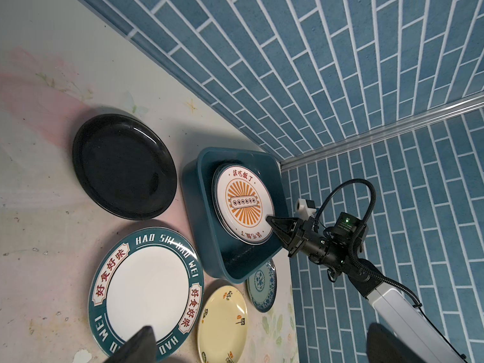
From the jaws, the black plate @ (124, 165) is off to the left as seen in the photo.
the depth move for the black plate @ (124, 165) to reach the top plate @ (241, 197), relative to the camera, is farther
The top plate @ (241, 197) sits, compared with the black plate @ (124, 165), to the right in the photo.
